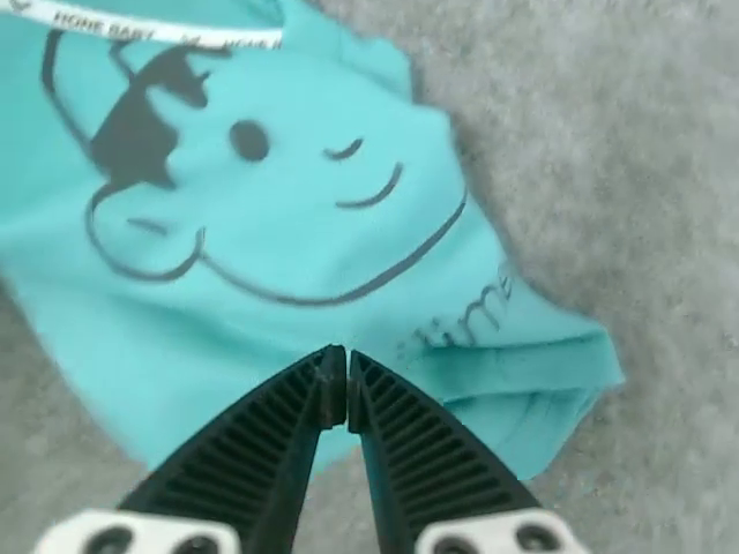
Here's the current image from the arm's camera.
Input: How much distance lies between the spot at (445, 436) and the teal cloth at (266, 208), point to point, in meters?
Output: 0.096 meters
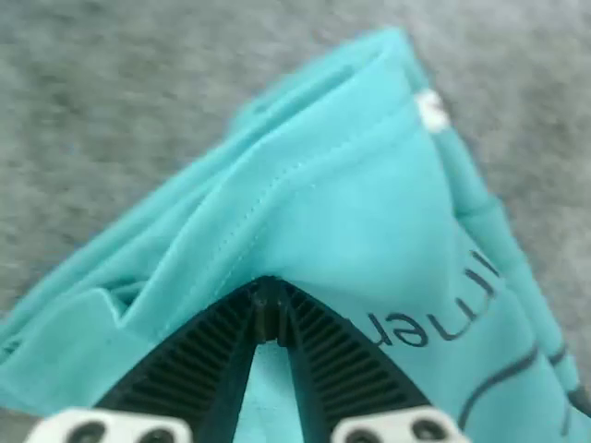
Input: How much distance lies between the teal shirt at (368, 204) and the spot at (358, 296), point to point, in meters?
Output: 0.030 meters
